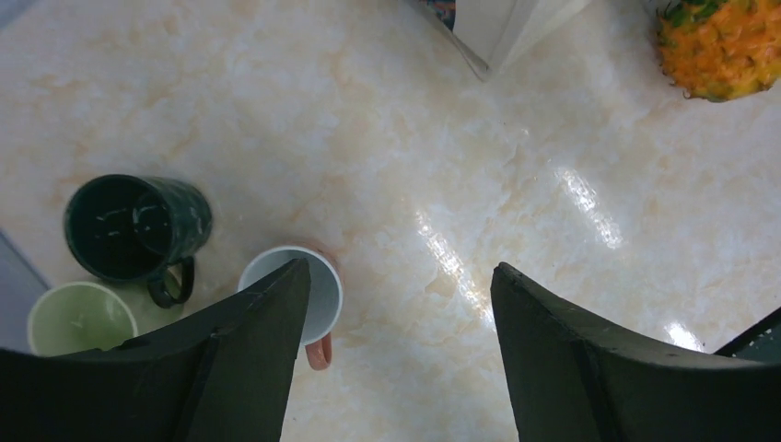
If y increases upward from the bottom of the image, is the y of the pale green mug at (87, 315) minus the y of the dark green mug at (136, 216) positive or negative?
negative

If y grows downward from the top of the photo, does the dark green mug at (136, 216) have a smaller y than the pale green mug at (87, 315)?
yes

